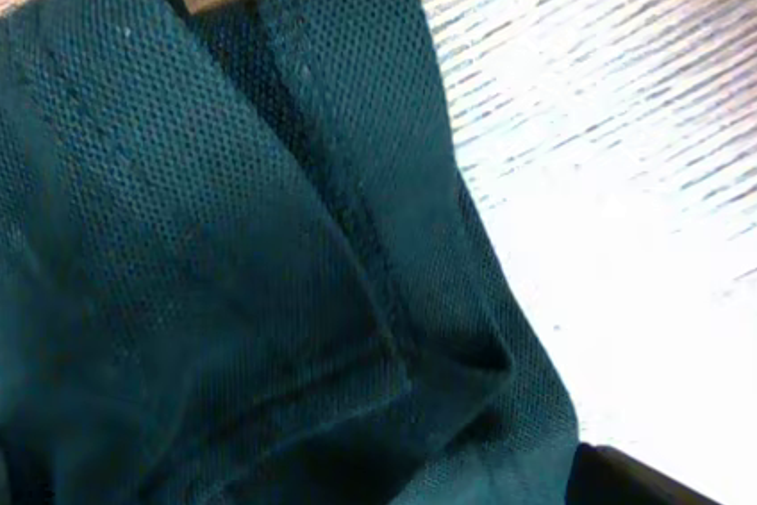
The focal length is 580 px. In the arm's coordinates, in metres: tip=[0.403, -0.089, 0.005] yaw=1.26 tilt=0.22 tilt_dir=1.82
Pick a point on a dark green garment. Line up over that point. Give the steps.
Dark green garment: pixel (27, 257)
Going straight down, the gripper lands at: (294, 436)
Gap right in the picture ≈ -0.042 m
Gap up in the picture ≈ 0.035 m
Picture right, in the arm's axes = (cos(yaw), sin(yaw)) = (cos(1.26), sin(1.26)) = (0.306, 0.952)
Picture up, in the arm's axes = (-sin(yaw), cos(yaw)) = (-0.952, 0.306)
Move = gap right * picture right + gap up * picture up = -0.042 * (0.306, 0.952) + 0.035 * (-0.952, 0.306) = (-0.046, -0.029) m
Target = tip + move = (0.403, -0.089) + (-0.046, -0.029) = (0.357, -0.118) m
Distance to move = sqrt((-0.046)^2 + (-0.029)^2) = 0.054 m
Lined up before the move (within 0.02 m)? 0.054 >= 0.02, so no
